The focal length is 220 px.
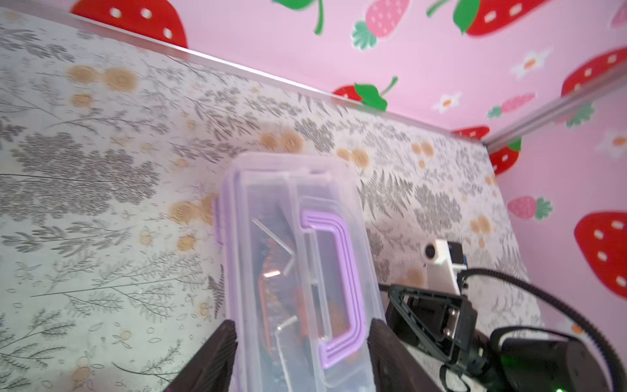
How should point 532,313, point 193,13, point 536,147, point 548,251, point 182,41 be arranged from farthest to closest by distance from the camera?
point 536,147 > point 548,251 > point 532,313 > point 182,41 > point 193,13

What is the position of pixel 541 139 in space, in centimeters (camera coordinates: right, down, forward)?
(64.1, -16.7, 59.2)

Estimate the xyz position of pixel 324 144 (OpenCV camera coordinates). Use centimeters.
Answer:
(3.8, -11.0, 42.3)

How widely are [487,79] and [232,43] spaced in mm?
541

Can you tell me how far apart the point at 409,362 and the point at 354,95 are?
20.60 inches

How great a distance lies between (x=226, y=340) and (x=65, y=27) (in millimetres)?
474

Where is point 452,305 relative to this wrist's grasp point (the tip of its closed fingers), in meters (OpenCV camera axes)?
(0.166, 0.053, 0.150)

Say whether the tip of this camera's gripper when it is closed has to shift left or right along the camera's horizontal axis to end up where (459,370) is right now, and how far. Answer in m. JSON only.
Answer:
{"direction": "right", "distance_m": 0.172}

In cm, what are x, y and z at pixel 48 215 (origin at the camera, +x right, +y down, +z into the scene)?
(-28.5, 0.9, 24.3)

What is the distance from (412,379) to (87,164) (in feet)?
1.24

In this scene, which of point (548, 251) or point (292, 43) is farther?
point (548, 251)

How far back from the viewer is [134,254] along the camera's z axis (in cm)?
26.2

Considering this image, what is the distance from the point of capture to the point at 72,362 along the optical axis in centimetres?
21.8

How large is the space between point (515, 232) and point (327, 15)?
0.72 metres

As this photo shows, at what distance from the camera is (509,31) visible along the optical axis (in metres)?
0.39

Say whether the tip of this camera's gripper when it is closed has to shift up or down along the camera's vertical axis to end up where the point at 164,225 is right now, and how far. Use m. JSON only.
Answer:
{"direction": "up", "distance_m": 0.027}

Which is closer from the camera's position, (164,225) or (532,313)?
(164,225)

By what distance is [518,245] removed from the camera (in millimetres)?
617

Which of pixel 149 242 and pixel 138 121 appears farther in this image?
pixel 138 121

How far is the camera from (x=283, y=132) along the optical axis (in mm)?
395

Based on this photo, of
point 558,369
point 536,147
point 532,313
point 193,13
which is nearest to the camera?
point 558,369

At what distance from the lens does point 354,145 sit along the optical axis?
0.45m

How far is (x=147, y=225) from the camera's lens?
275mm

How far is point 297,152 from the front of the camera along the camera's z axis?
393 mm

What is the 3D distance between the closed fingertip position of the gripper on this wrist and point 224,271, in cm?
22.7

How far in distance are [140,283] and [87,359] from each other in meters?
0.08

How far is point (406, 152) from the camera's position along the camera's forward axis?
1.666ft
